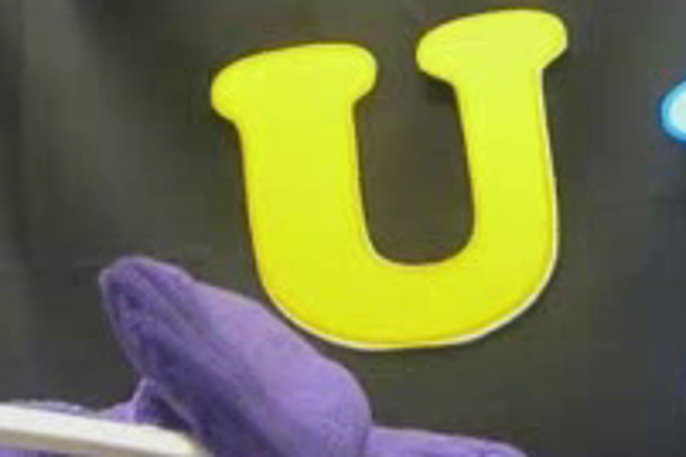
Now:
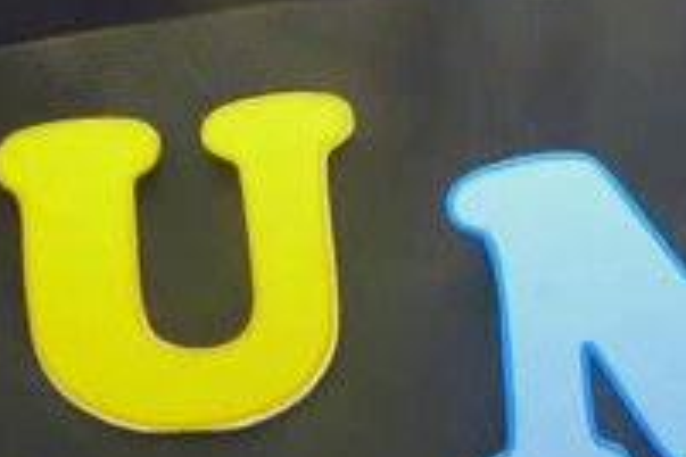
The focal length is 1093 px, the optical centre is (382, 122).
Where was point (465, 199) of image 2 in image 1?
[680, 108]
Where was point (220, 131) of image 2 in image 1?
[435, 52]
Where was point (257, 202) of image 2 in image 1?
[474, 121]
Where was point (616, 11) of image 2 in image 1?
out of view
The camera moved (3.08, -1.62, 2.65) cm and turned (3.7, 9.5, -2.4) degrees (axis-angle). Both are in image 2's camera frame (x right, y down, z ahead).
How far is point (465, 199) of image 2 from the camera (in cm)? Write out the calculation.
Match in image 1: (680, 108)
Lens distortion: too large to triangulate
Estimated depth ~ 87.4 cm
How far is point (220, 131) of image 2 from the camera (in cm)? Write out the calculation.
Match in image 1: (435, 52)
Lens distortion: too large to triangulate
Estimated depth ~ 94.0 cm
